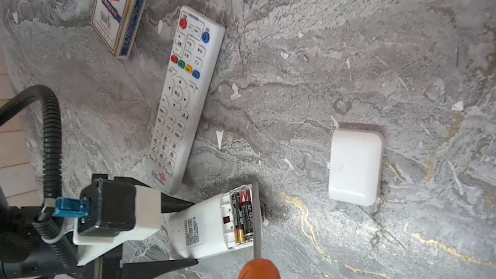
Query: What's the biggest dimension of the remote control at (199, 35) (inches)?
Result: 6.9 inches
